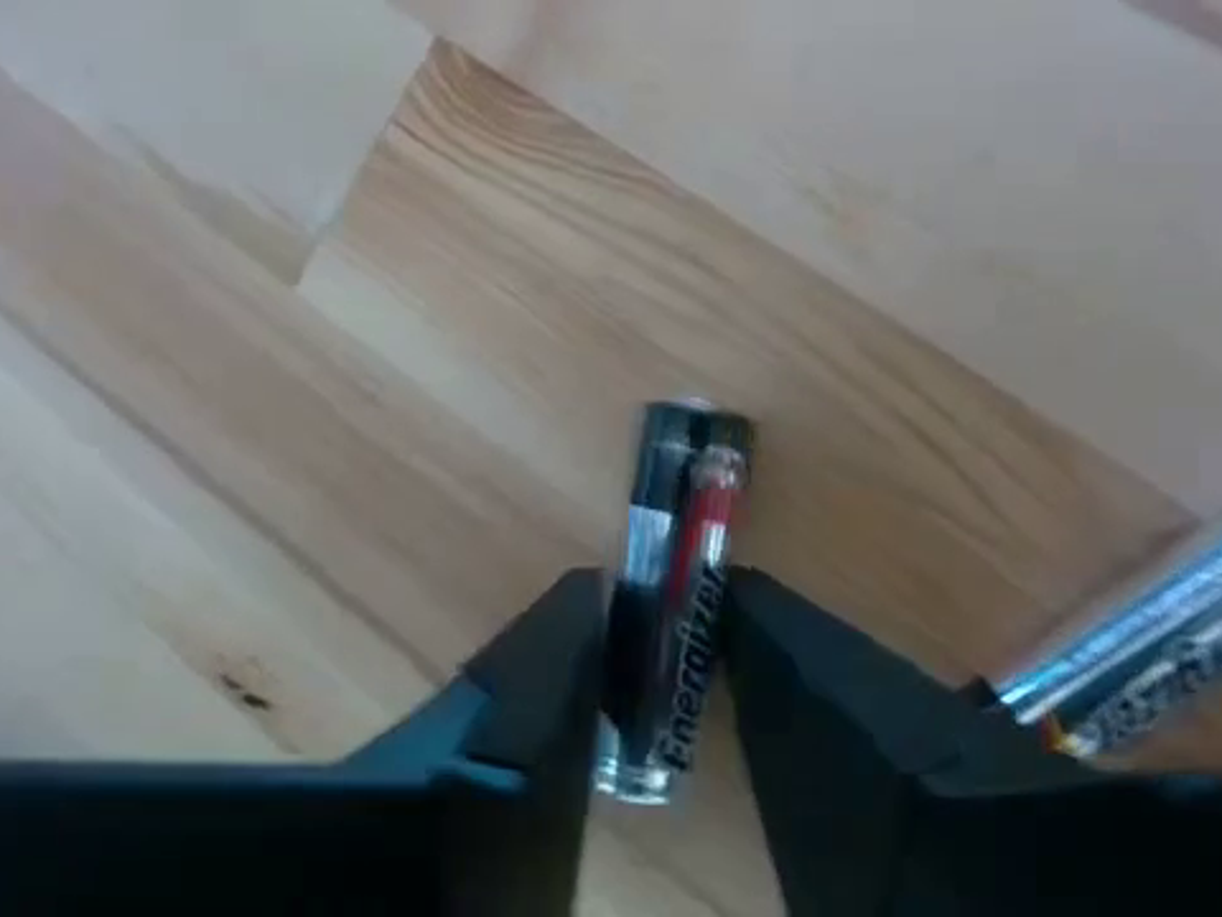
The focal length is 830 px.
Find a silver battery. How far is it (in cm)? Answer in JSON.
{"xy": [1187, 632], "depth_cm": 7.8}
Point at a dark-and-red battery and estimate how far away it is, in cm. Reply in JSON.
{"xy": [670, 592], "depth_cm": 9.3}
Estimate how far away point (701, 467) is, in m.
0.09
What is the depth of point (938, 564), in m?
0.09
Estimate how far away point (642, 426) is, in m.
0.10
